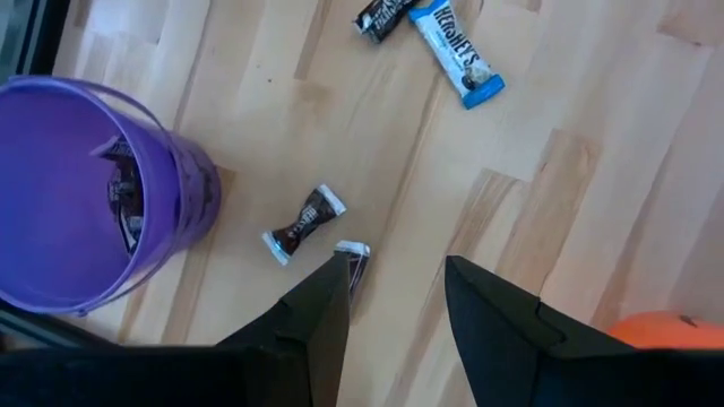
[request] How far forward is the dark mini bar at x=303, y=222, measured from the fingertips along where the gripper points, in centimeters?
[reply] About 18.5 cm
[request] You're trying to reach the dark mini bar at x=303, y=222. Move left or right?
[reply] Left
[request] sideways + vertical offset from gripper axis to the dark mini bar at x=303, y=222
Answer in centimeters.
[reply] 6.2 cm left, 6.0 cm down
